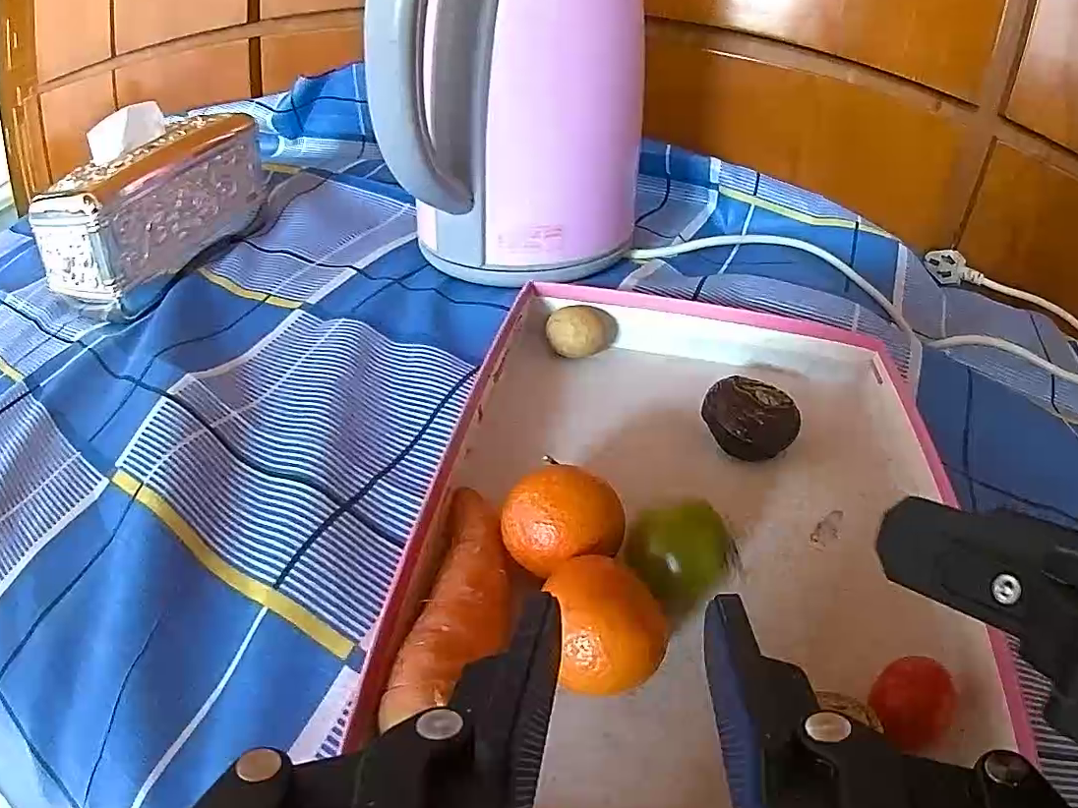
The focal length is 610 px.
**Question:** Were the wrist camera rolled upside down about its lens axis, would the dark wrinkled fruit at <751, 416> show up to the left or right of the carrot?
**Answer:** left

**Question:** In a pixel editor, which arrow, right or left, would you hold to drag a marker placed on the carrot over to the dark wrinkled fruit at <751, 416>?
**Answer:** right

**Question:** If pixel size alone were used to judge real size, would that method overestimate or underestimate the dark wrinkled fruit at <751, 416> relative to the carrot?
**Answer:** underestimate

